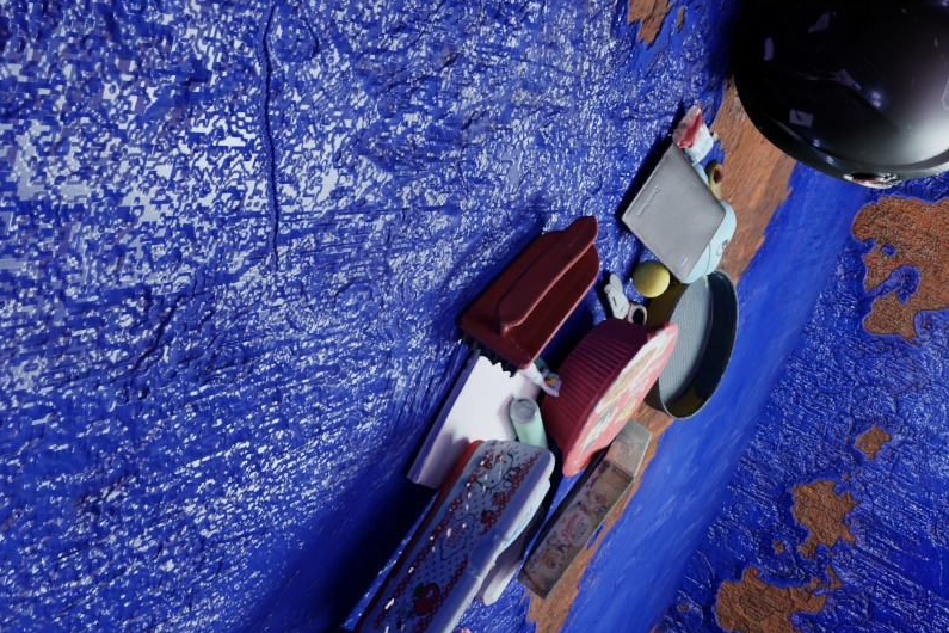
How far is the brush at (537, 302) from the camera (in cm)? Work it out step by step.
Opposite edges: (596, 219), (481, 346)
Physical span parallel to the image plane ≈ 13.4 cm
Span in the image = sqrt((596 - 481)^2 + (346 - 219)^2) = 171 px
Focal length ≈ 1100 px
Depth = focal length * physical span / span in the image = 1100 * 13.4 / 171 = 86.2 cm
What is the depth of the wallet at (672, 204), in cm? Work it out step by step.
Opposite edges: (643, 182), (720, 259)
Physical span parallel to the image plane ≈ 10.9 cm
Span in the image = sqrt((720 - 643)^2 + (259 - 182)^2) = 109 px
Depth = focal length * physical span / span in the image = 1100 * 10.9 / 109 = 110.0 cm
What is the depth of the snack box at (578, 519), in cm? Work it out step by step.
Opposite edges: (643, 425), (529, 588)
Physical span parallel to the image plane ≈ 22.9 cm
Span in the image = sqrt((643 - 529)^2 + (588 - 425)^2) = 199 px
Depth = focal length * physical span / span in the image = 1100 * 22.9 / 199 = 126.6 cm
